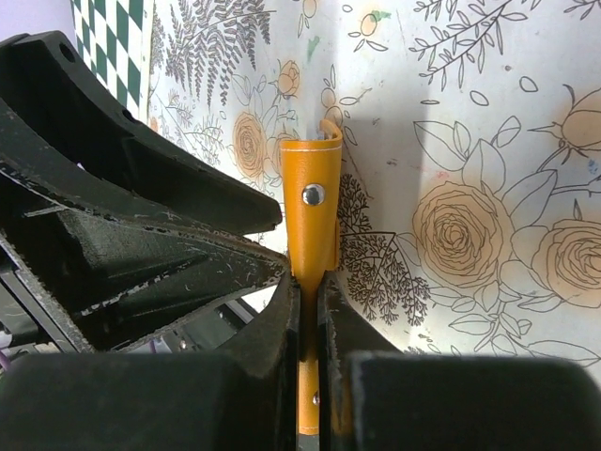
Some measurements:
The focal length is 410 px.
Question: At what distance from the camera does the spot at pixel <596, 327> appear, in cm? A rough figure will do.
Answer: Depth: 11 cm.

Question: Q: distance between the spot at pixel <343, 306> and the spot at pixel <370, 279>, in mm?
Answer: Close to 83 mm.

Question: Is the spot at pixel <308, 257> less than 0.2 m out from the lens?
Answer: yes

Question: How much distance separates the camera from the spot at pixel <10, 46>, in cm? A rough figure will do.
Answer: Maybe 15 cm.

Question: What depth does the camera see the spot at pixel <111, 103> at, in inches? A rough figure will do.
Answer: Somewhere near 7 in.

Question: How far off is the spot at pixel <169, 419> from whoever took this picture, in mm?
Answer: Somewhere near 30 mm.

